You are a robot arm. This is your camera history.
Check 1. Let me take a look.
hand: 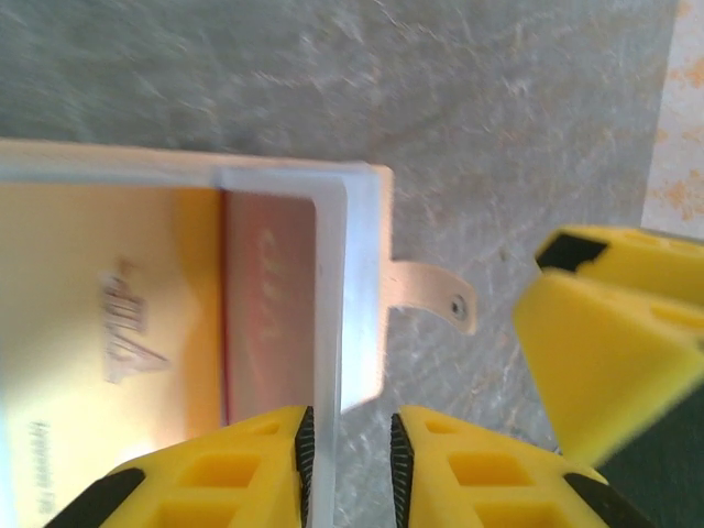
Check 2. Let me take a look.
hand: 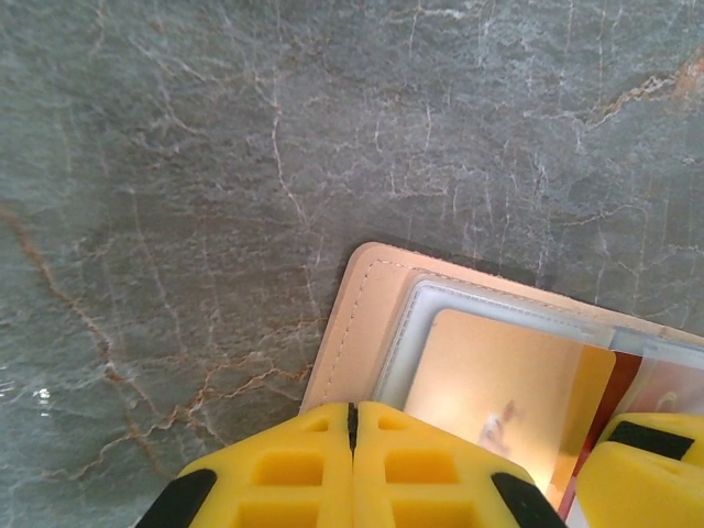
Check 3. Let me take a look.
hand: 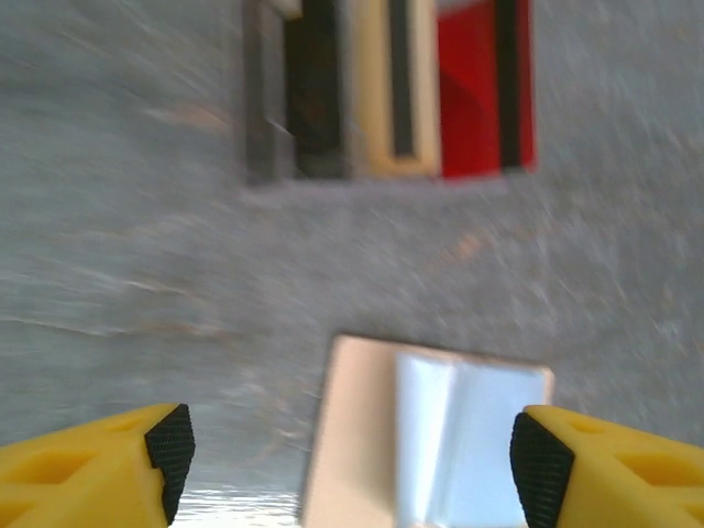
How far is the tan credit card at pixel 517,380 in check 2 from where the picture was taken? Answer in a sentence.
The camera sees the tan credit card at pixel 517,380 in check 2 at a depth of 10.5 cm.
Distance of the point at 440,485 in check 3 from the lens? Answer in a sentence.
Relative to the camera, the point at 440,485 in check 3 sits at a depth of 24.8 cm.
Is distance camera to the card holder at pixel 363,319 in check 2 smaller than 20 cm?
Yes.
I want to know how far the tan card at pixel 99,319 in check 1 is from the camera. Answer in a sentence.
Relative to the camera, the tan card at pixel 99,319 in check 1 sits at a depth of 10.8 cm.
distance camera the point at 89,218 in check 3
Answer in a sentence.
The z-distance from the camera to the point at 89,218 in check 3 is 18.9 cm.
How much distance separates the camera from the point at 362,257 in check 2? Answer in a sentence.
The z-distance from the camera to the point at 362,257 in check 2 is 8.7 cm.
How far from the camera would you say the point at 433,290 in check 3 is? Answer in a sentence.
Measured from the camera, the point at 433,290 in check 3 is 25.6 cm away.
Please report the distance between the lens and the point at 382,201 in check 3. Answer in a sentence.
In camera coordinates, the point at 382,201 in check 3 has a depth of 24.3 cm.
